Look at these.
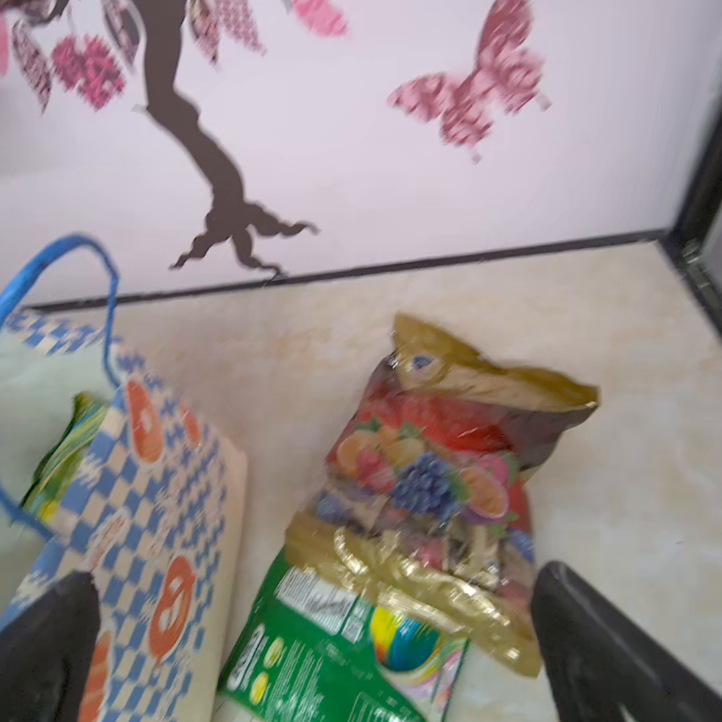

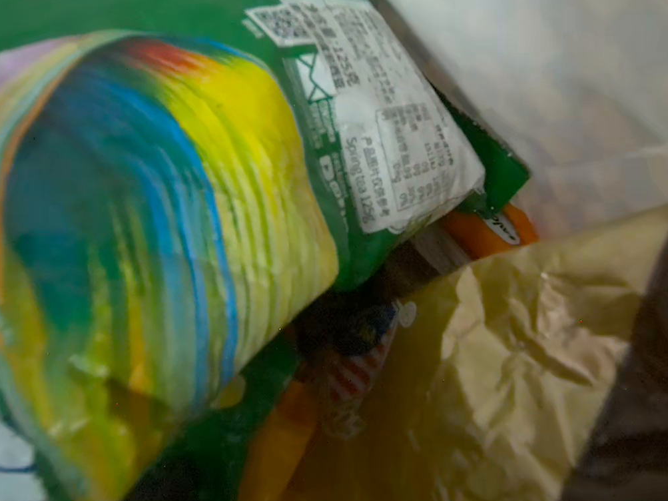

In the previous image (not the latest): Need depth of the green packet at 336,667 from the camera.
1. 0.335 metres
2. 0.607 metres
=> 1
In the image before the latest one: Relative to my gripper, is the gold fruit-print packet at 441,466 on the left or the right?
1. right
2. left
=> 1
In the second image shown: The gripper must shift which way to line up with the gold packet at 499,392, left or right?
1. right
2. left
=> 1
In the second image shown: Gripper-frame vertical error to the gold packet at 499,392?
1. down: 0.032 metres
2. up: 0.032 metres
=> 2
